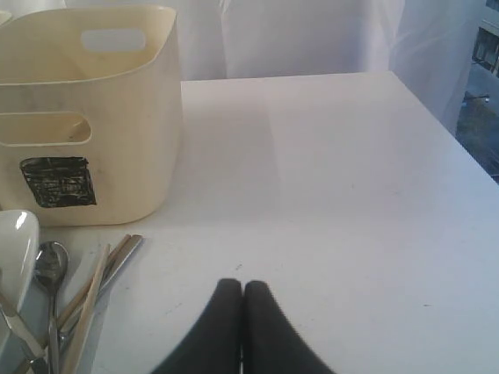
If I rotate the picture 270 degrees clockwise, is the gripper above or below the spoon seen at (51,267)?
Above
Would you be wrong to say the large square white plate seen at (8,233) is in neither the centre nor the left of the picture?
Yes
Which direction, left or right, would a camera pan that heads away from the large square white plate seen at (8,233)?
Right
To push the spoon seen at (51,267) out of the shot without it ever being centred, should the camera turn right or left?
Right
